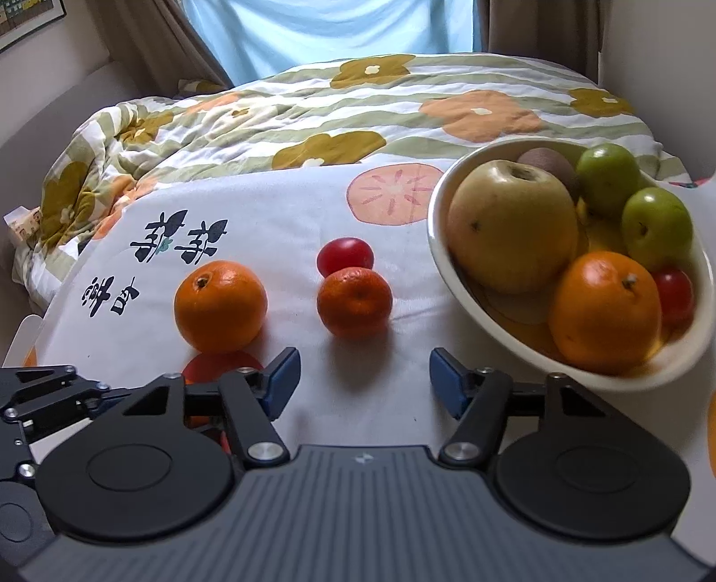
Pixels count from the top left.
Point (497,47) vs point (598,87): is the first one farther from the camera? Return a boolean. True
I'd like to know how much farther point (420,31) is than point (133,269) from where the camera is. 0.841 m
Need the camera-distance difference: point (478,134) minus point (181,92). -0.697 m
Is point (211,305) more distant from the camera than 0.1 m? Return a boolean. True
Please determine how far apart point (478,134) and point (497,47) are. 0.800 m
